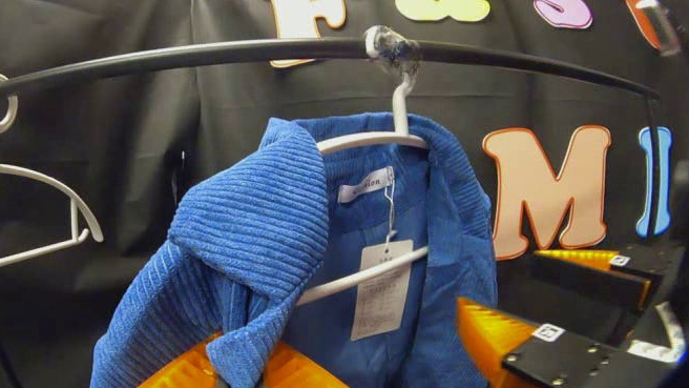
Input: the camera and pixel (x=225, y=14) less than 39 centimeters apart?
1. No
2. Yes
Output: 1. No
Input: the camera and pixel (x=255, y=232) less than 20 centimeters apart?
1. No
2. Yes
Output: 2. Yes
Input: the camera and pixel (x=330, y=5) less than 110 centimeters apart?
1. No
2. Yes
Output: 2. Yes
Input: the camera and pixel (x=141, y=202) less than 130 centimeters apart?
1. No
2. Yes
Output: 2. Yes
